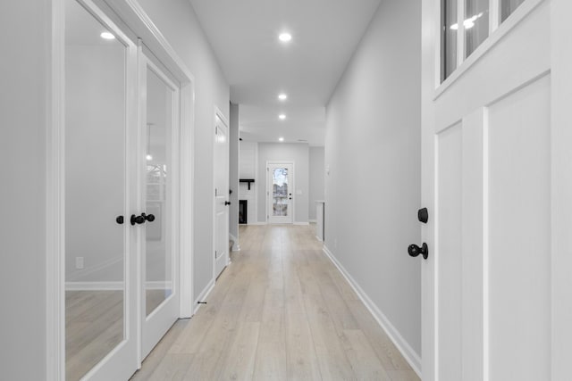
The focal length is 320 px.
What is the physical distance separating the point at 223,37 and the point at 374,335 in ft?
10.2

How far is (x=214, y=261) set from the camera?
146 inches

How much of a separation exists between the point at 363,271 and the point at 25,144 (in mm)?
2830

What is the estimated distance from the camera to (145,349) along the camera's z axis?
6.56 feet

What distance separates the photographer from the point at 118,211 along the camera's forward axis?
1722mm

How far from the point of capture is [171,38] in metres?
2.28

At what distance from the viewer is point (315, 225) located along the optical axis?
10.4 metres

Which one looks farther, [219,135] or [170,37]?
[219,135]

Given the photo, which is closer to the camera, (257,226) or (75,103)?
(75,103)

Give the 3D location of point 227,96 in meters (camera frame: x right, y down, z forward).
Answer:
(-0.84, -1.35, 4.66)

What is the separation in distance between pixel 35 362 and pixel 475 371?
1.30m

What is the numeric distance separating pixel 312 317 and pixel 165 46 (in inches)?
90.9

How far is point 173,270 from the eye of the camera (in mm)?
2533

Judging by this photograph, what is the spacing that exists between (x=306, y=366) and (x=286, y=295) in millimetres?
1342

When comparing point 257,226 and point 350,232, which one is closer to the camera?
point 350,232

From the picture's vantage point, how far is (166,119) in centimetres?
239

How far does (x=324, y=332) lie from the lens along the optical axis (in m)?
2.39

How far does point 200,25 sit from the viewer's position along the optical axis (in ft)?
10.1

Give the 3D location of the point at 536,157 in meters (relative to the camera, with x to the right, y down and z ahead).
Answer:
(0.46, -0.06, 0.60)

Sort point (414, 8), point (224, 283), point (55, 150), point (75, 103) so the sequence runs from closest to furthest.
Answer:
1. point (55, 150)
2. point (75, 103)
3. point (414, 8)
4. point (224, 283)

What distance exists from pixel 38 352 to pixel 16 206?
490mm

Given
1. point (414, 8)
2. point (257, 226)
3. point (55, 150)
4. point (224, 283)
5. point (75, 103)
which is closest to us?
point (55, 150)

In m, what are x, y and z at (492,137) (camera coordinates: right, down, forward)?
(0.47, -0.12, 0.73)
